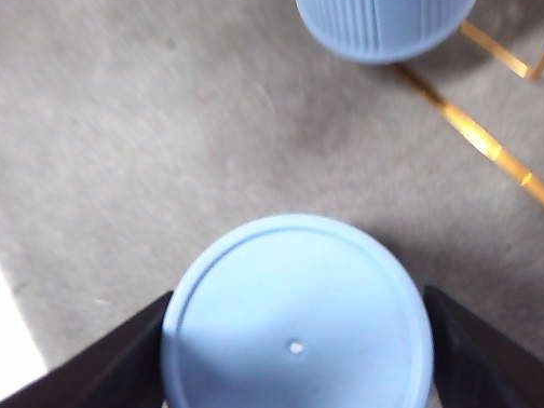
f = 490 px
<question>Could you figure out which of the surface at (x=94, y=339) and the surface at (x=159, y=344) is farther away?</question>
<answer>surface at (x=94, y=339)</answer>
<question>The surface at (x=171, y=315) — depth in cm? Number only.</question>
<answer>11.0</answer>
<question>Judging by depth only, is the surface at (x=67, y=131) nearer to the viewer than the surface at (x=468, y=161)?</question>
<answer>Nope</answer>
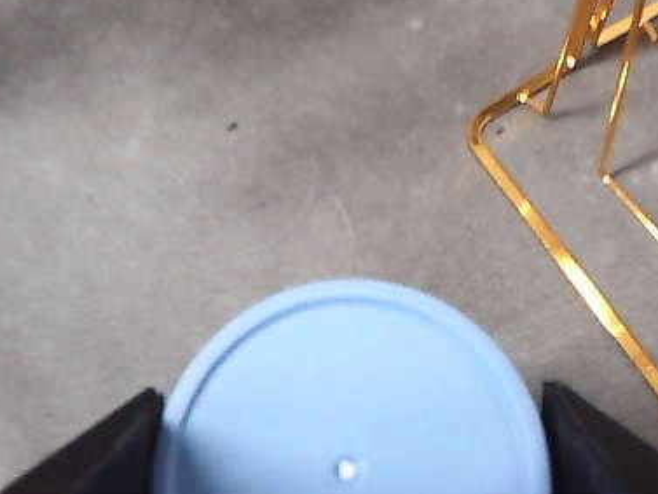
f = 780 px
<question>Could you figure out which of the surface at (x=208, y=37) and the surface at (x=372, y=299) is farther away?</question>
<answer>surface at (x=208, y=37)</answer>
<question>The surface at (x=322, y=344) — depth in cm? Number only.</question>
<answer>11.8</answer>
<question>Judging by depth only, is the surface at (x=61, y=131) nearer to the viewer than the surface at (x=246, y=355)?</question>
<answer>Nope</answer>
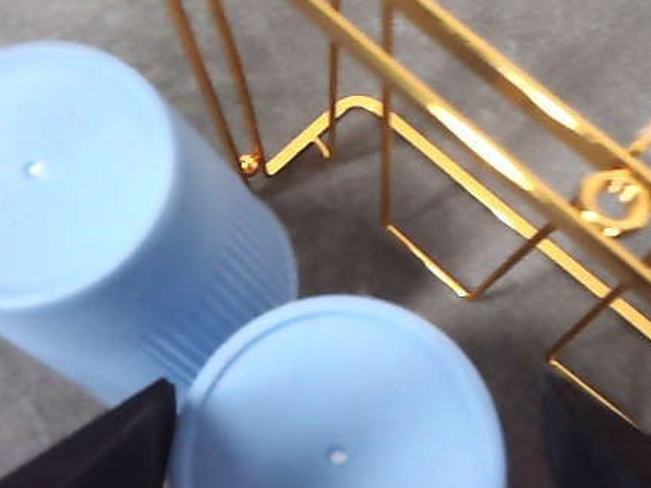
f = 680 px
<question>Could you figure out which of the surface at (x=514, y=175) and the surface at (x=245, y=269) is farther away?</question>
<answer>surface at (x=245, y=269)</answer>
<question>The surface at (x=481, y=123) — depth in cm? Number only.</question>
<answer>29.4</answer>
<question>Judging by depth only, is the surface at (x=435, y=253) nearer to the viewer than the surface at (x=309, y=316)?</question>
<answer>Nope</answer>
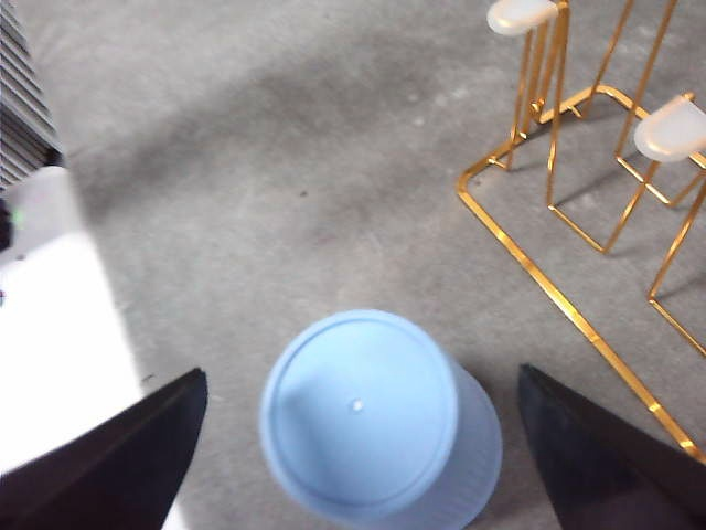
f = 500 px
<question>Could you figure out which of the surface at (x=601, y=322) and the surface at (x=120, y=152) is farther away?</question>
<answer>surface at (x=120, y=152)</answer>
<question>The surface at (x=667, y=207) — depth in cm? Number only.</question>
<answer>29.9</answer>
<question>Judging by depth only, is the surface at (x=365, y=383) nearer to the viewer than the surface at (x=295, y=257)?</question>
<answer>Yep</answer>
